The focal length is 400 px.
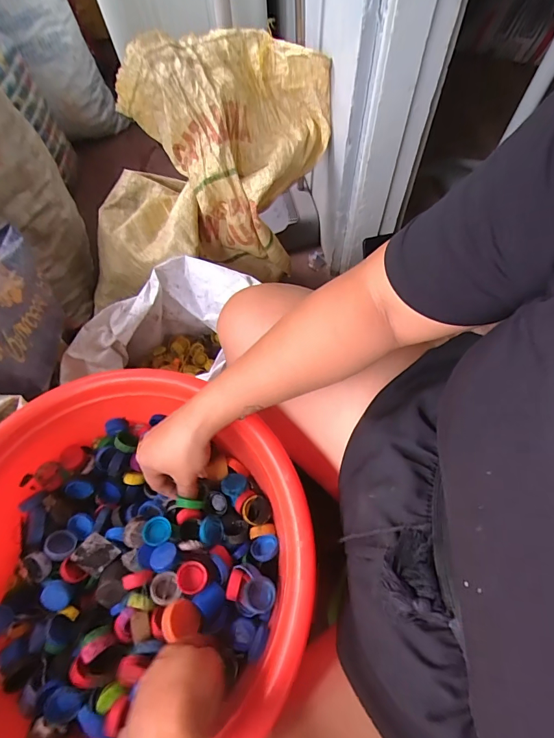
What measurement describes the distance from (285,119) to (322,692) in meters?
0.85

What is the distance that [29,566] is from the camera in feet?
1.46

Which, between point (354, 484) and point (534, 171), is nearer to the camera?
point (534, 171)

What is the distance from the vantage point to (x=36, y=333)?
63.1 centimetres

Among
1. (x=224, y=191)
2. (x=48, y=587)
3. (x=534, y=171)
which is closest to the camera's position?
(x=534, y=171)

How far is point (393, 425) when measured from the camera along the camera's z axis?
0.35 metres

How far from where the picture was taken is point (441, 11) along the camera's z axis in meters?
0.53

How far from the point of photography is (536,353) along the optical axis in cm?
19.3

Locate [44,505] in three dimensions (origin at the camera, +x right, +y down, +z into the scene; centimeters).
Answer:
(-27.4, 16.1, 46.6)

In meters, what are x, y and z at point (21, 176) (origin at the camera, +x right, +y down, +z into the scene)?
(-0.477, -0.359, 0.738)

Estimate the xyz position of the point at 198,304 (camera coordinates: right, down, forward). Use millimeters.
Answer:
(-143, -118, 723)

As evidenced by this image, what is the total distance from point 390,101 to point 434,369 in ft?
1.51

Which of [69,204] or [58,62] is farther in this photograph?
[58,62]

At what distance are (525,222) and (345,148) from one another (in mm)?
596

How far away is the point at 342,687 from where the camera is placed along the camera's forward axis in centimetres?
33.6

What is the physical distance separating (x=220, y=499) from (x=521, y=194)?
44.1 cm

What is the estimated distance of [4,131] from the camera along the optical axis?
0.70 metres

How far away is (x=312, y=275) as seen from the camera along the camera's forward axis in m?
1.03

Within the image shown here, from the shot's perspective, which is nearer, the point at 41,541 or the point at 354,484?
the point at 354,484

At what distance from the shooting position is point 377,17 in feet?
1.74

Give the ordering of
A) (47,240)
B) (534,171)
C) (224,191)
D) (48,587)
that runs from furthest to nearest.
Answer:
(47,240), (224,191), (48,587), (534,171)

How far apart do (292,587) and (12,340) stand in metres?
0.52

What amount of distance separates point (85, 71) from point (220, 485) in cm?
129.7
